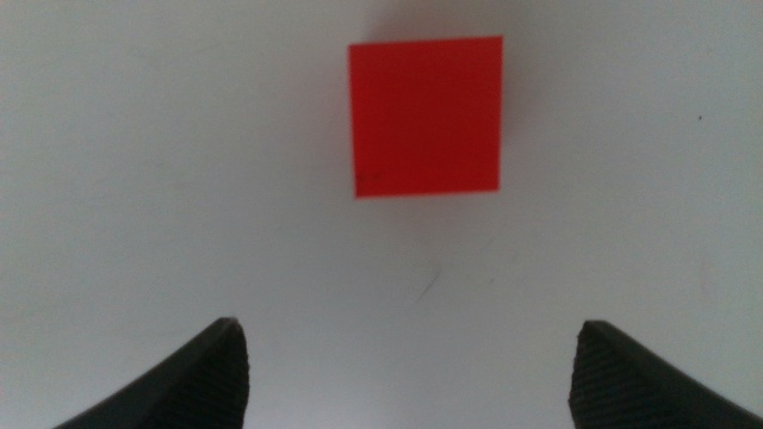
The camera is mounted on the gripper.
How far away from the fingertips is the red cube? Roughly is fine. approx. 84 millimeters
